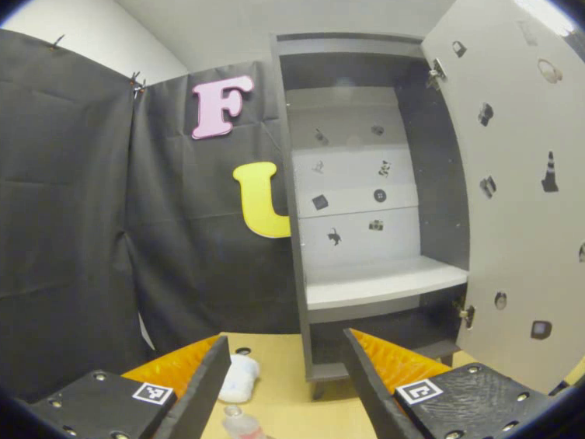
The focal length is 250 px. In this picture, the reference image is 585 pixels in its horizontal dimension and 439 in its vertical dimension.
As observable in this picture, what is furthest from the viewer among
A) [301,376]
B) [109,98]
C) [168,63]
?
[168,63]

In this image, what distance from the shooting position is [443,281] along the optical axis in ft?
1.441

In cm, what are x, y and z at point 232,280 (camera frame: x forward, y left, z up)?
(91.3, 23.0, -27.1)

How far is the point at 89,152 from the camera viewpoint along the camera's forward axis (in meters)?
0.735

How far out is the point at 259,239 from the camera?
90.7cm

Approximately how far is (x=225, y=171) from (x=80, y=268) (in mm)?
719

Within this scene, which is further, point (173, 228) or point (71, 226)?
point (173, 228)

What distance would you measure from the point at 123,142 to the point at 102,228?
46.2cm

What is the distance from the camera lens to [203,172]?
3.056 ft

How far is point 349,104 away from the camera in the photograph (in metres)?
0.706

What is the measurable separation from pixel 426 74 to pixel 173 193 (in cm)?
100.2

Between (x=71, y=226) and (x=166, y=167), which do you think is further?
(x=166, y=167)

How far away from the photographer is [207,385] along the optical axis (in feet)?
0.310

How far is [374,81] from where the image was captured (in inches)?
25.03

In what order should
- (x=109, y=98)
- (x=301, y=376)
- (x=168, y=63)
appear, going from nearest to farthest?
(x=301, y=376) < (x=109, y=98) < (x=168, y=63)

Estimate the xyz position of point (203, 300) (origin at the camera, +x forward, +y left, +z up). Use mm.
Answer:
(926, 361, -381)

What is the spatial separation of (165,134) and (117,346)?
105.2 cm

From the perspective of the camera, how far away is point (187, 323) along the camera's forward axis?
3.014 feet

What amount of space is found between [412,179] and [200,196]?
0.774m

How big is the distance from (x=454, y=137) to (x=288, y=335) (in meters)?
0.941

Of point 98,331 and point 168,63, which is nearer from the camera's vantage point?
point 98,331

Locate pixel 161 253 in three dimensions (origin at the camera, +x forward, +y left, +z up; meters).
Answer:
(0.914, 0.540, -0.165)

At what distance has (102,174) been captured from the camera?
0.806 meters
